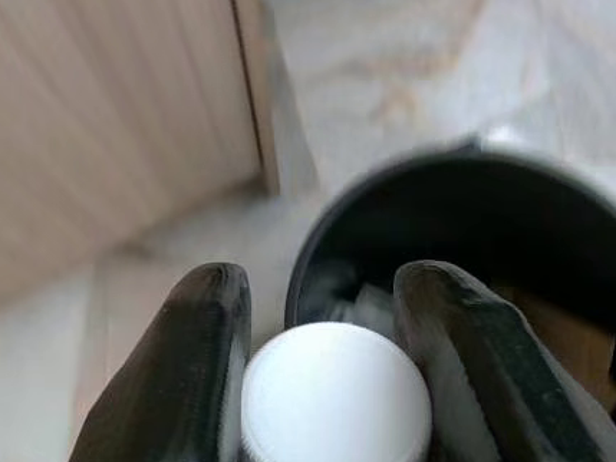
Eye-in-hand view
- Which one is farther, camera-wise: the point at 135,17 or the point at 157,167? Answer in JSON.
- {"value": "point at 157,167"}
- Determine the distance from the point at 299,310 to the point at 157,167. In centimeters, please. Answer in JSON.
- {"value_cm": 23.2}
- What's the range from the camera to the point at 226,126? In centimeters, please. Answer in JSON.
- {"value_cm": 59.1}
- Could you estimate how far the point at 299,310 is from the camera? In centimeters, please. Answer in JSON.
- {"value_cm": 45.8}
